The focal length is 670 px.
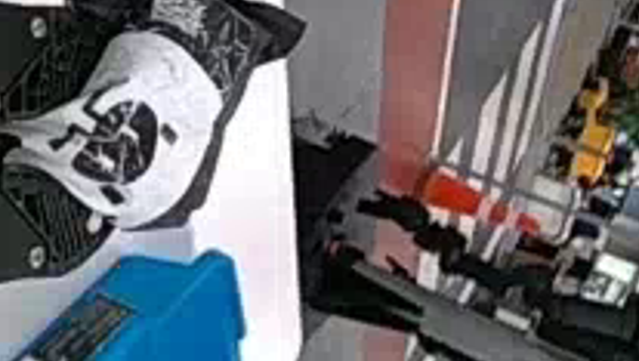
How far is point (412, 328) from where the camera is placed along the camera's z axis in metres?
2.06

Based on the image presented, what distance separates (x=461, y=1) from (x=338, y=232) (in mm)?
2063

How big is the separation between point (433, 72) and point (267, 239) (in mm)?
3122

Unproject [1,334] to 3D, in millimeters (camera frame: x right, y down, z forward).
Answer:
(-193, 93, 412)

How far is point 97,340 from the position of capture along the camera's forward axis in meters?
0.41

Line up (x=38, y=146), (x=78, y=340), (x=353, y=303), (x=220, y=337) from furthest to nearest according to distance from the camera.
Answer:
1. (x=353, y=303)
2. (x=220, y=337)
3. (x=78, y=340)
4. (x=38, y=146)

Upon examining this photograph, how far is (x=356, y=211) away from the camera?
2.15m

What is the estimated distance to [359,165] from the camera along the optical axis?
208.0 cm

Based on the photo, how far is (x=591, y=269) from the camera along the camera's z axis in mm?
10303

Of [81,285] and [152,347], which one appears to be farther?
[152,347]

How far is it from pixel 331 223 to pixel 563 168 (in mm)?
7644

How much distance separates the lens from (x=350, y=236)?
2192 mm

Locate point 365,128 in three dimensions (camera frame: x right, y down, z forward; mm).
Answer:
(209, -241, 3022)

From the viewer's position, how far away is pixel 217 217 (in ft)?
1.90

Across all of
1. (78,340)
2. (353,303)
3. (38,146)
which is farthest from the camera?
(353,303)

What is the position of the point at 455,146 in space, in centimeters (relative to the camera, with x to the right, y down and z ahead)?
(93.8, -23.9, 460.6)

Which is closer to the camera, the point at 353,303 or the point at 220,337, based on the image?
the point at 220,337

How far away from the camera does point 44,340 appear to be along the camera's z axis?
43.1 centimetres

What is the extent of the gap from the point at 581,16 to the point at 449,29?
4.80 m

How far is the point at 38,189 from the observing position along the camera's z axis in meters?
0.17

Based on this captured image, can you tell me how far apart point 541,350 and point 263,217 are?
147.5 centimetres

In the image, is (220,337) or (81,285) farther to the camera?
(220,337)

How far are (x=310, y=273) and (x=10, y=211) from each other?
1.88 meters
